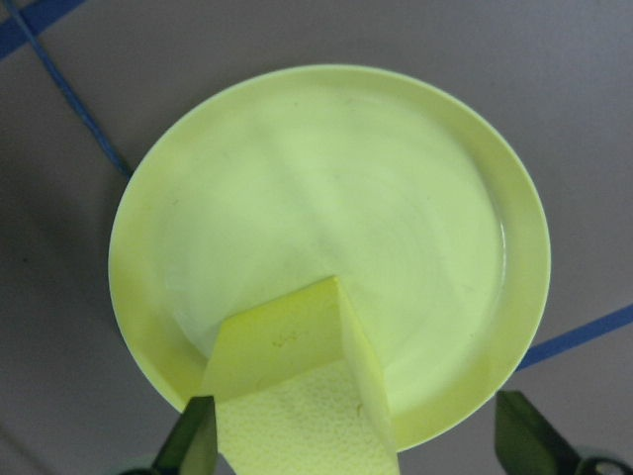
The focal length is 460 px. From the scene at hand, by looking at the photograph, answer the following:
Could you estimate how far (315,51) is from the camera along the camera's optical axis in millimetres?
197

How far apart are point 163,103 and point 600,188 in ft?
0.690

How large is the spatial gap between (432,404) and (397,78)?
0.172m

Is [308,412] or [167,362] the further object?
[167,362]

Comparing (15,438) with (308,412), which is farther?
(15,438)

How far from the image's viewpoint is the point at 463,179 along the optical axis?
0.686ft

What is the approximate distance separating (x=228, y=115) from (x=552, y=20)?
0.144 m

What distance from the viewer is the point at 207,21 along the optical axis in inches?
7.53

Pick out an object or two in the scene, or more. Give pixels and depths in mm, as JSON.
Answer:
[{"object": "yellow block", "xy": [297, 396], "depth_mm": 171}, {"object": "yellow plate", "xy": [396, 198], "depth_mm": 213}]

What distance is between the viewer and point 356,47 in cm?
19.7

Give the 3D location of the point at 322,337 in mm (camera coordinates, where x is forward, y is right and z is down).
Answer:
(185, 1, 41)

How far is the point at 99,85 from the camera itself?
0.199 m

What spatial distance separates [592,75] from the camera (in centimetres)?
20.4

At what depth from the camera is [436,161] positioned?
20.5cm

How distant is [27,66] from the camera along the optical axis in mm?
194

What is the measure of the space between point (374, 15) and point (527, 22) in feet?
0.216

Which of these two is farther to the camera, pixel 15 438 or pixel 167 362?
pixel 15 438

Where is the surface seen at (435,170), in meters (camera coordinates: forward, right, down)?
(0.207, 0.052, -0.030)
